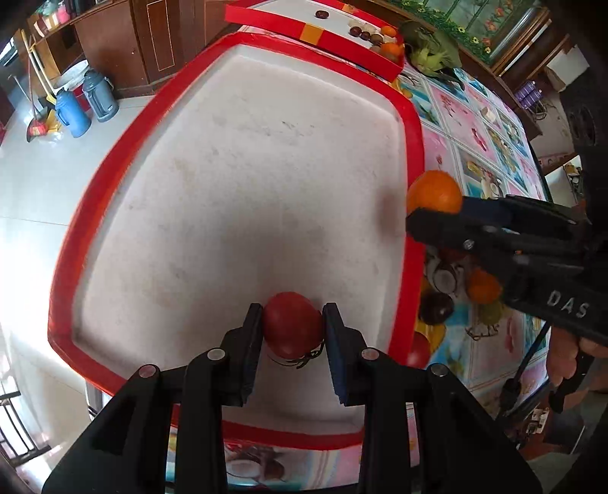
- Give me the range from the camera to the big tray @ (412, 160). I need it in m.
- The camera is 0.176 m from the big tray @ (412, 160).
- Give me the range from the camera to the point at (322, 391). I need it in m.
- The camera is 0.127 m from the point at (322, 391).
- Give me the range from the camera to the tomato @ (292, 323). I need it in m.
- The camera is 0.103 m from the tomato @ (292, 323).
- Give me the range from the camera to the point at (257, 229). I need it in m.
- The camera is 0.141 m from the point at (257, 229).
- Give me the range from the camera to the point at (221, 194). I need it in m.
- The camera is 0.141 m from the point at (221, 194).
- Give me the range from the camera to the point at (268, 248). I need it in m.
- The camera is 0.140 m from the point at (268, 248).
